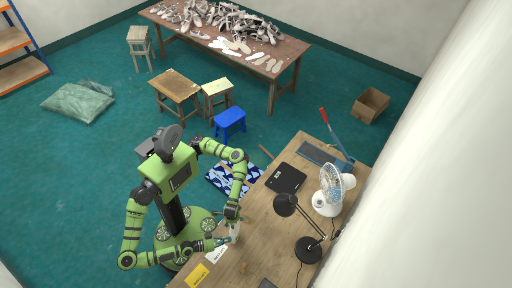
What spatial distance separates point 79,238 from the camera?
2546 millimetres

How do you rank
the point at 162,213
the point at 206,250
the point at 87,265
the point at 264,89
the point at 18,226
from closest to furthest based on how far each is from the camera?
1. the point at 206,250
2. the point at 162,213
3. the point at 87,265
4. the point at 18,226
5. the point at 264,89

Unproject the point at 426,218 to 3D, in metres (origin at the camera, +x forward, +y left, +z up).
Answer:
(0.359, -0.211, -0.092)

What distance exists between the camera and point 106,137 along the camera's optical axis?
10.732 ft

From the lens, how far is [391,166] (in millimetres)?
1155

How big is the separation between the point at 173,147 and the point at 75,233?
1.87 metres

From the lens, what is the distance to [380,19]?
3918 mm

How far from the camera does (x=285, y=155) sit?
2.24m

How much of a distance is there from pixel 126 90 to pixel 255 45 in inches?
70.52

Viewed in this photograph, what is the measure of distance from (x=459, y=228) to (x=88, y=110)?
3787 millimetres

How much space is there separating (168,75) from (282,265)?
2471 mm

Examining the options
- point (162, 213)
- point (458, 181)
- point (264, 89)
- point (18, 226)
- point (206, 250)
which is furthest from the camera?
point (264, 89)

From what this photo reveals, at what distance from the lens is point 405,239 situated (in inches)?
15.56

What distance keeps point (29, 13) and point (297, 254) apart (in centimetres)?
440.0

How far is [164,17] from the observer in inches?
139.48

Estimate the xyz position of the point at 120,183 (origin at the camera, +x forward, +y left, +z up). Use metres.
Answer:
(2.912, 1.357, -0.395)

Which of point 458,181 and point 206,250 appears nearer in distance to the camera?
point 458,181

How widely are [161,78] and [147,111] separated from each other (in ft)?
1.70

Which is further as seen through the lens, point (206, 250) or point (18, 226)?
point (18, 226)

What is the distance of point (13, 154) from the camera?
306.0cm

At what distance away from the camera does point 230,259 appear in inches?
67.97

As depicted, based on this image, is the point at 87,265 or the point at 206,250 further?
the point at 87,265

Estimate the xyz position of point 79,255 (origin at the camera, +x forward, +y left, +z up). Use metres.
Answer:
(2.457, 1.491, -0.942)
